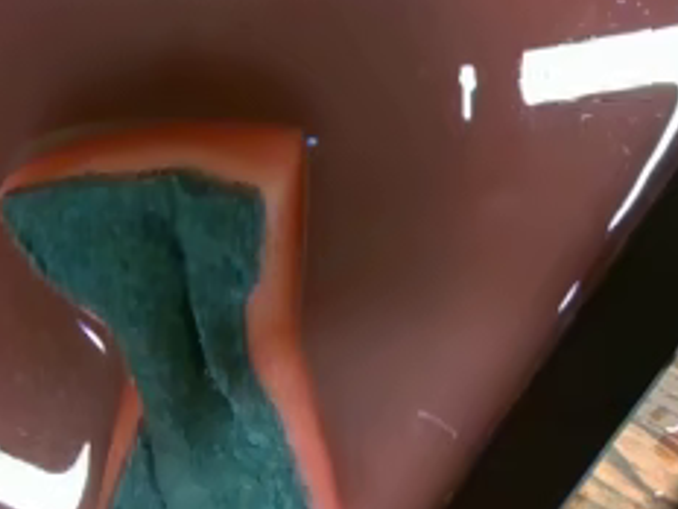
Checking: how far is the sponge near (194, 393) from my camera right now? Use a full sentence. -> From the look of it, the sponge near (194, 393) is 18.3 cm from the camera.
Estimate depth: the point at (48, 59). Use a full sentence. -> The photo places the point at (48, 59) at a depth of 19.3 cm.
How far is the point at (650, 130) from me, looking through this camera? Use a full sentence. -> The point at (650, 130) has a depth from the camera of 19.3 cm.
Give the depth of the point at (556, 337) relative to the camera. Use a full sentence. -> Measured from the camera, the point at (556, 337) is 20.7 cm away.
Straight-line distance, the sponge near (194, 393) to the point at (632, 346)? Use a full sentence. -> distance from the sponge near (194, 393) to the point at (632, 346) is roughly 8.5 cm
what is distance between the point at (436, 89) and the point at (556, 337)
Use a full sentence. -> The direct distance between the point at (436, 89) and the point at (556, 337) works out to 6.0 cm.
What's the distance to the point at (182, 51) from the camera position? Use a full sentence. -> The point at (182, 51) is at a depth of 19.2 cm.
